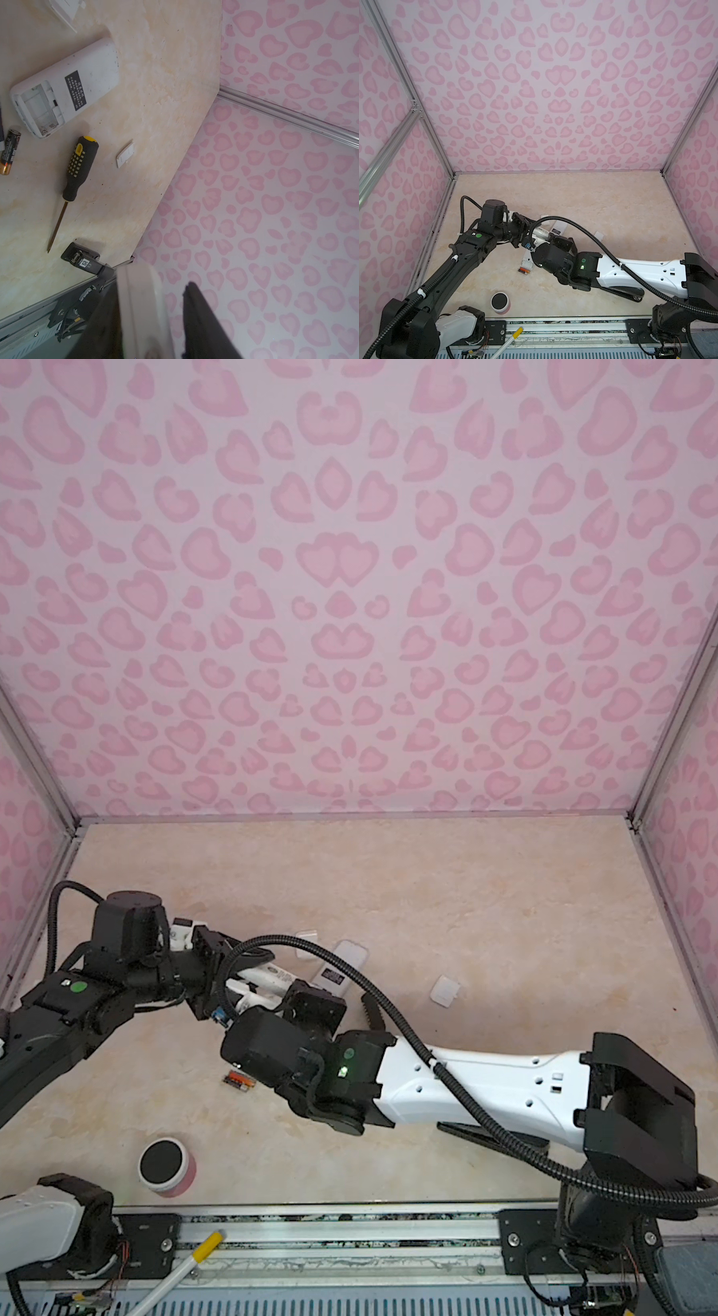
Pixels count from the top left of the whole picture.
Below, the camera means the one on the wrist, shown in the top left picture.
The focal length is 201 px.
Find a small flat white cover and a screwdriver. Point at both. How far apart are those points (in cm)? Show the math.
Small flat white cover: at (125, 153), depth: about 39.1 cm
Screwdriver: at (78, 168), depth: about 27.1 cm
Gap in the image plane: about 5.6 cm
Depth gap = 39.1 - 27.1 = 12.0 cm
Total distance = sqrt(gap in the image plane^2 + depth gap^2) = sqrt(5.6^2 + 12.0^2) = 13.2 cm
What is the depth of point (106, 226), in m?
0.469
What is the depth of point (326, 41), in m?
0.463
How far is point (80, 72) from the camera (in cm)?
21.4
